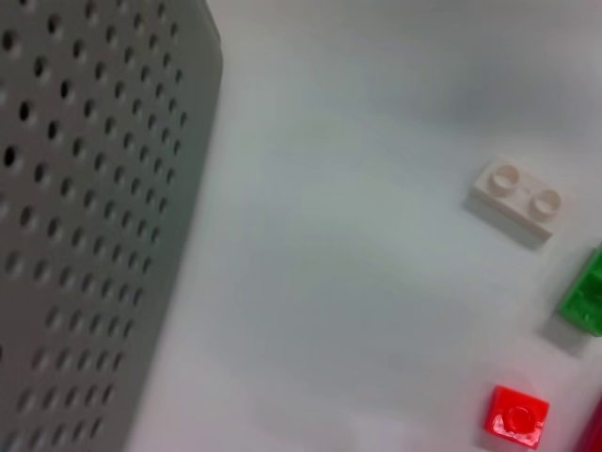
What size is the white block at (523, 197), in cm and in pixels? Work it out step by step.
Physical size ≈ 3.1 cm
Opposite edges: (484, 171), (561, 222)
Apparent size = √((561 - 484)² + (222 - 171)²) = 92 px
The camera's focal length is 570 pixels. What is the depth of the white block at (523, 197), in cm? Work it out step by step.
Depth = focal length × physical size / apparent size = 570 × 3.1 / 92 = 19.2 cm
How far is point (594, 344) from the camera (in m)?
0.19
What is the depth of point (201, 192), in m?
0.23
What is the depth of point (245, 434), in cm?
20.5
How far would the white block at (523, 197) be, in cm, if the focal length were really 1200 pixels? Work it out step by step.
Depth = focal length × physical size / apparent size = 1200 × 3.1 / 92 = 40.4 cm
